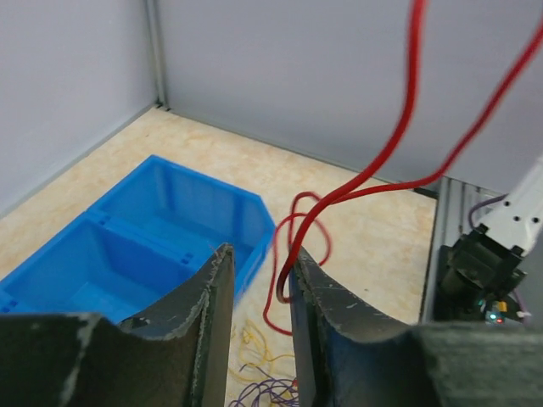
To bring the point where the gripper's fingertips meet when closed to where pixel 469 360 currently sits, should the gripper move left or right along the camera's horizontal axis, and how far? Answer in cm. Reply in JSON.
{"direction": "right", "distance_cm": 2.2}

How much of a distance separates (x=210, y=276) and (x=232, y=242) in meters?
0.535

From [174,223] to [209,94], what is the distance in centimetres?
40.6

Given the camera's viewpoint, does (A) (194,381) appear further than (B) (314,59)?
No

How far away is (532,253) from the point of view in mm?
675

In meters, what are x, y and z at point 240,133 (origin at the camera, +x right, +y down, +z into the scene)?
(-0.076, -0.169, 0.886)

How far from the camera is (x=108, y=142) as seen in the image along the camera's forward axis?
80.4cm

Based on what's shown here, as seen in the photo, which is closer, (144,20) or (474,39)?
(474,39)

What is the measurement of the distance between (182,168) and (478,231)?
442mm

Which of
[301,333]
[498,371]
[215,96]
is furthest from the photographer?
[215,96]

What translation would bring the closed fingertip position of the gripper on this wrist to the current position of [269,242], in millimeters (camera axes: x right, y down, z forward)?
(0, 41, 426)

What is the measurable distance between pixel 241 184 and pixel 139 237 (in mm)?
298

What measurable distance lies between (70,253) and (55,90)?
0.362 m

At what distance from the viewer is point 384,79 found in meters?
0.722

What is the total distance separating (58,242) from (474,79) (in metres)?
0.721

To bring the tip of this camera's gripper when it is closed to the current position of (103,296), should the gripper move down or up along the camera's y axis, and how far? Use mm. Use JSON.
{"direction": "down", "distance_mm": 119}

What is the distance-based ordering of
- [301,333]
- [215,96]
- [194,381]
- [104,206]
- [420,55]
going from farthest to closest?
[215,96] → [420,55] → [104,206] → [301,333] → [194,381]

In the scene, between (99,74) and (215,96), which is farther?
(215,96)

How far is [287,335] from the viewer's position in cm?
52.4

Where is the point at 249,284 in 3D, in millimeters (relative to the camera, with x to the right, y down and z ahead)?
(-36, 125, 565)

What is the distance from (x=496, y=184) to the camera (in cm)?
77.0

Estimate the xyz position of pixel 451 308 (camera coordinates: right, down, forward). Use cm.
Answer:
(27.4, 16.0, 56.3)

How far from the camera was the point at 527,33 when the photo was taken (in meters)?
0.588

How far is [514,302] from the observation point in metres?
0.589

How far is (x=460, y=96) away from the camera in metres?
0.686

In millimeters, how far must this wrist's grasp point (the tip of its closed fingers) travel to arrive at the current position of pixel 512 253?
448

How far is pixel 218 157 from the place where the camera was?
80.2cm
